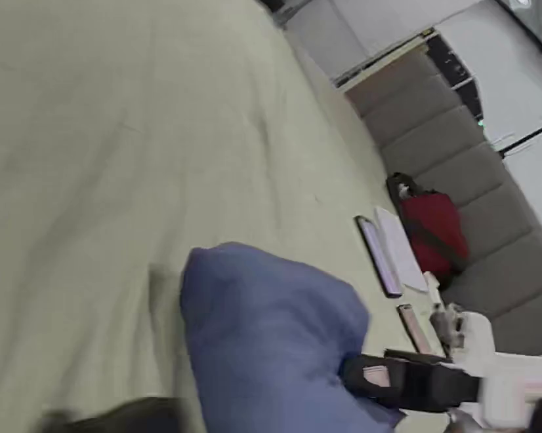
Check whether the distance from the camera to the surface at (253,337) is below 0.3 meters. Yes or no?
Yes.
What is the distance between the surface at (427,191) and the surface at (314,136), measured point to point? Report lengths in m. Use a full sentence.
From the surface at (427,191) to the surface at (314,136) it is 0.453 meters.
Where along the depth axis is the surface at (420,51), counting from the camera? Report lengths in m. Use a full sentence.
The range from the camera to the surface at (420,51) is 1.215 meters.
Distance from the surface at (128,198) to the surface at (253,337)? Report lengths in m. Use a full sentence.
The real-world distance between the surface at (253,337) and the surface at (128,198) is approximately 0.129 meters.
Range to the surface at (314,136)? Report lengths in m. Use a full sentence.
Looking through the camera, the surface at (314,136) is about 0.717 meters away.
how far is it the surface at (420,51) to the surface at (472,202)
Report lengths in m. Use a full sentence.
The actual distance between the surface at (420,51) and the surface at (472,202) is close to 0.641 meters.
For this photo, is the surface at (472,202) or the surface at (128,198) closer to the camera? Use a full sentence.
Of the surface at (472,202) and the surface at (128,198), the shallower in depth is the surface at (128,198).
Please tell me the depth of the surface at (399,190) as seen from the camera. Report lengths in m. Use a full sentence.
The picture puts the surface at (399,190) at a depth of 0.999 meters.
